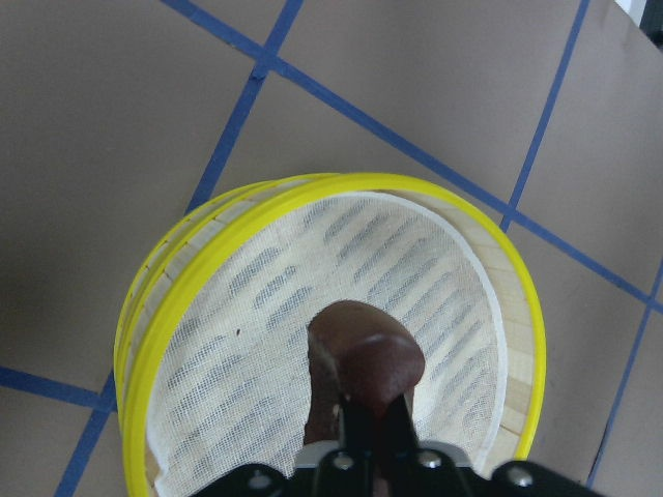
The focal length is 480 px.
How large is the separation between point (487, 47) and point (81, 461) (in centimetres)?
41.7

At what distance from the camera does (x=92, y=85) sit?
272mm

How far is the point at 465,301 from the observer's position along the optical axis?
0.29 m

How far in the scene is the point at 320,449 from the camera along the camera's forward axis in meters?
0.12

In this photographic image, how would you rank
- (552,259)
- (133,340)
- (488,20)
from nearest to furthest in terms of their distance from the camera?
(133,340) < (488,20) < (552,259)

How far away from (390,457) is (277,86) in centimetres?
25.8

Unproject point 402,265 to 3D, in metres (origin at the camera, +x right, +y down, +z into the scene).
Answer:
(0.038, 0.010, 0.272)

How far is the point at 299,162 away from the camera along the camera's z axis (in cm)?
33.0

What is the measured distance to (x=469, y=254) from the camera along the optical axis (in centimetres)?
28.2

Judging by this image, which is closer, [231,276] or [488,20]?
[231,276]

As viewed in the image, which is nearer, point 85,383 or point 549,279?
point 85,383

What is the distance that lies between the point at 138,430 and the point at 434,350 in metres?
0.17

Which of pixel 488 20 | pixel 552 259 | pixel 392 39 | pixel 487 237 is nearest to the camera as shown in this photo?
pixel 487 237

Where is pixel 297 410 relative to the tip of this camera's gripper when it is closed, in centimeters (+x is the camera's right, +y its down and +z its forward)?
(-3.2, 2.7, 9.1)

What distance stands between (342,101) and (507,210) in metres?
0.18

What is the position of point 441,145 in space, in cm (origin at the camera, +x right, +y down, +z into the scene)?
(8.4, -8.1, 38.2)

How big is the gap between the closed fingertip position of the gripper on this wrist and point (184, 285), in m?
0.09

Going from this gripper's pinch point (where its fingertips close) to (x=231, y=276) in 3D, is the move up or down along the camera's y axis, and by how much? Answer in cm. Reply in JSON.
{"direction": "up", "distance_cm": 4.4}

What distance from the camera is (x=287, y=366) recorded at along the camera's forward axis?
0.25 m

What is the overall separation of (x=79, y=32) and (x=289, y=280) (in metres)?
0.18

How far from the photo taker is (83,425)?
284mm

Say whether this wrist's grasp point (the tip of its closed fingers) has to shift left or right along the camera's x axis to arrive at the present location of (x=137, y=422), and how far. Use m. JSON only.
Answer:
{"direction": "left", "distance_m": 0.088}

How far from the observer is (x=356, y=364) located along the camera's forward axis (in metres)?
0.14

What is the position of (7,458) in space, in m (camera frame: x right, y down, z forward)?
(-0.185, 0.119, 0.268)

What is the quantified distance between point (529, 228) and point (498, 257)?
0.18 m

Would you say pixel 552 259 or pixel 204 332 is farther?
pixel 552 259

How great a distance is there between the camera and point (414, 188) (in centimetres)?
24.4
